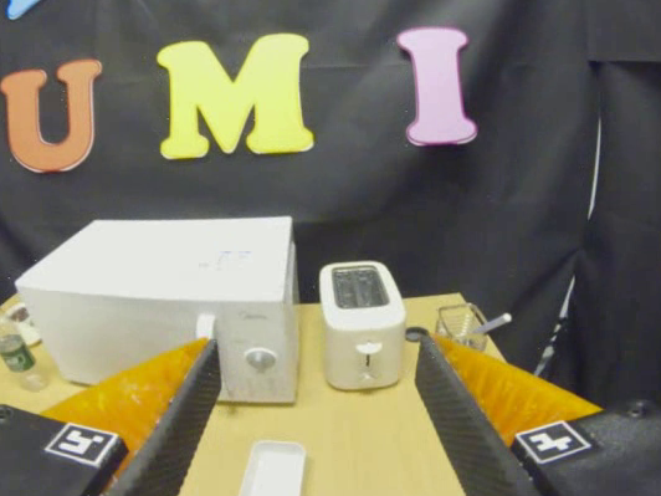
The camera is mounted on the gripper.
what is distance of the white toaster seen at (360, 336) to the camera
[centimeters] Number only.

57.8

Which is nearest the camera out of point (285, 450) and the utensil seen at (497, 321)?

point (285, 450)

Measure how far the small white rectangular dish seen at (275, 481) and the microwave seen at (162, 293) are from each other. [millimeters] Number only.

325

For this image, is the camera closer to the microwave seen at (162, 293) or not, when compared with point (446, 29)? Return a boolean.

True

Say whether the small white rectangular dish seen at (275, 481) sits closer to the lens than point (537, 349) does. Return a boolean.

True

